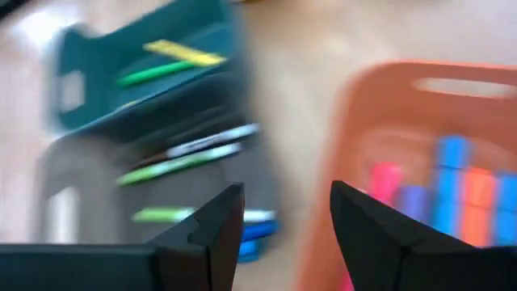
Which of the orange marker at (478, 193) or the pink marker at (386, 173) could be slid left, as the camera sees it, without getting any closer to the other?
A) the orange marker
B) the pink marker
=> B)
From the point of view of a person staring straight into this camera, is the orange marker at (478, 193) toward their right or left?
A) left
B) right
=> A)
